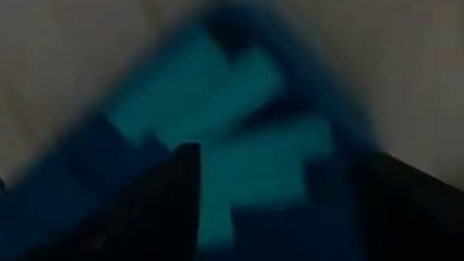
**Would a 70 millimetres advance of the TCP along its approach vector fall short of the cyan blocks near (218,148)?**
Yes

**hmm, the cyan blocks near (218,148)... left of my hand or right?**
Left

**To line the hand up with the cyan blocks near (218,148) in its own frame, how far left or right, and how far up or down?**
Left: 19 millimetres / down: 55 millimetres

